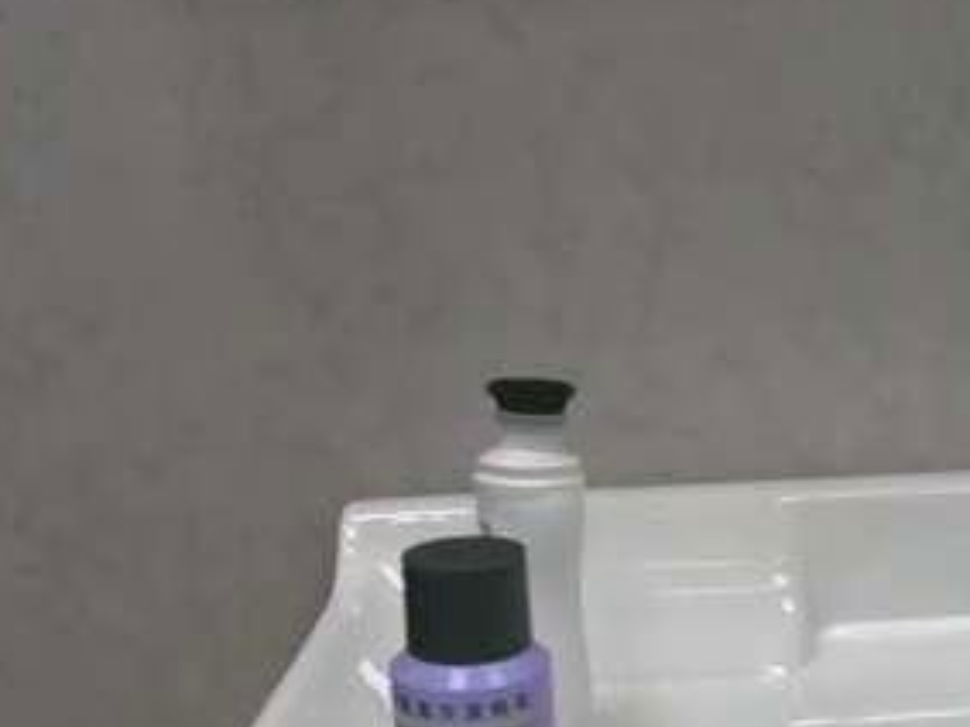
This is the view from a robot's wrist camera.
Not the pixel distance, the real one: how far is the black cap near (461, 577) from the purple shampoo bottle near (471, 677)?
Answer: The distance is about 1.1 inches.
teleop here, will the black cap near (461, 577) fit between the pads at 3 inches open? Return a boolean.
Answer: True
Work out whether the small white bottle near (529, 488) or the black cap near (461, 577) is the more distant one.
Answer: Farther: the small white bottle
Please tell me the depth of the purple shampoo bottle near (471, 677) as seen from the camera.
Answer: I'd estimate 14.0 inches.
